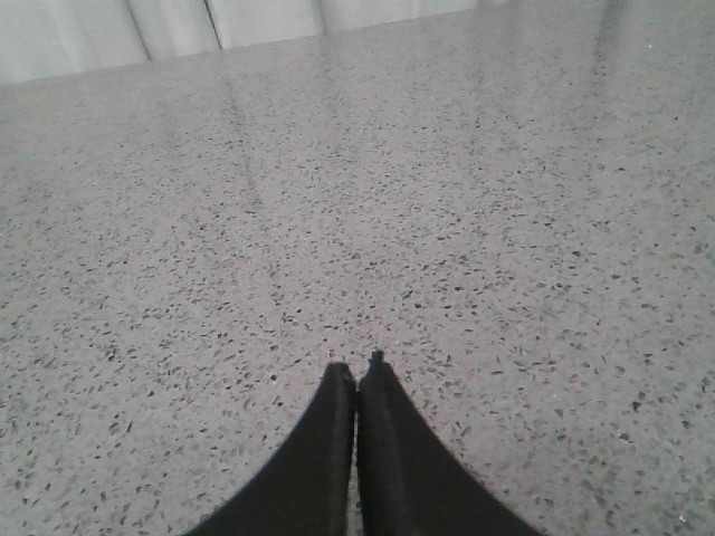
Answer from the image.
Is the camera more than 4 centimetres away from the spot at 404,506?
=> yes
Tell me the distance between the camera and the spot at 165,312. Give it in cm. Roughly is fine. Don't use digits.
=> twenty-two centimetres
What's the camera depth reading for the spot at 412,382, in cm? Roughly is fine. Don't use digits.
=> seventeen centimetres
Tell me the distance from the viewpoint to the spot at 288,240. Give it in cm. Roughly is fine. Don't use digits.
=> twenty-five centimetres
how far away is the spot at 132,258 from the camera in this shot
Give it in cm. Roughly is fine. Don't use digits.
=> twenty-five centimetres
